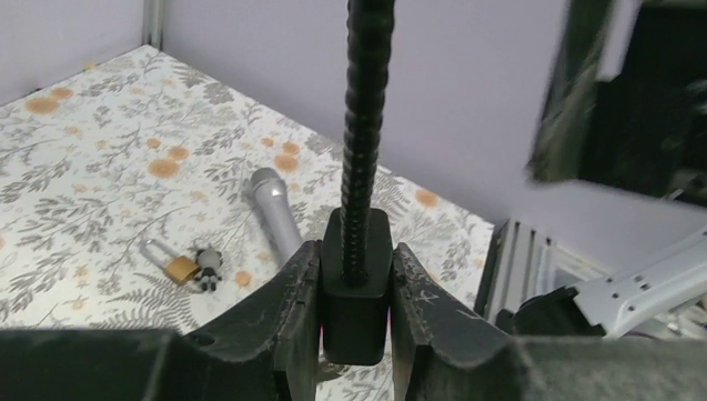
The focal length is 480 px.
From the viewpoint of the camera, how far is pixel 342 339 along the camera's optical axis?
4.84 inches

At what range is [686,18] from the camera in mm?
194

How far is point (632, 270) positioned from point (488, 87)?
0.345 m

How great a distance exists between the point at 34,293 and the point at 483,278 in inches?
22.72

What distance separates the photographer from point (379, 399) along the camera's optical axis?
0.522 metres

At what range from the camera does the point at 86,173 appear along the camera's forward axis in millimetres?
620

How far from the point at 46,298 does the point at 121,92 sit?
385 millimetres

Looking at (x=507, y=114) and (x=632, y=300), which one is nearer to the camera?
(x=632, y=300)

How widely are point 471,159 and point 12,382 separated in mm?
798

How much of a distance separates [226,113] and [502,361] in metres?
0.807

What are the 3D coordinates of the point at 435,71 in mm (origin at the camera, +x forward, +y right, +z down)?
(736, 128, -200)

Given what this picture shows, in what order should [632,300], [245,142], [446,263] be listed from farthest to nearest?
1. [245,142]
2. [446,263]
3. [632,300]

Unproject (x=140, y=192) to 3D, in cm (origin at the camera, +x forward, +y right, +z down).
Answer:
(62.5, -27.7, -1.0)

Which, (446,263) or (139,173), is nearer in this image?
(139,173)

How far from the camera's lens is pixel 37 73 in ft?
2.311

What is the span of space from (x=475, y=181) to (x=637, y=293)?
37.5 centimetres

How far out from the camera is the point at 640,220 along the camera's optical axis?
2.451 ft

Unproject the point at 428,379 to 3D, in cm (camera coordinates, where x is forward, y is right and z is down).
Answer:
(6.6, 1.0, 2.5)

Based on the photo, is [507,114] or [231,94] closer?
[507,114]

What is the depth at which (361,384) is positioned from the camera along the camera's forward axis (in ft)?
1.732

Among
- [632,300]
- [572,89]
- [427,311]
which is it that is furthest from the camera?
[632,300]

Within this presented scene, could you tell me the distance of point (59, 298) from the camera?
0.493 m

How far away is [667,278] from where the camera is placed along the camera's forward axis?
0.469m
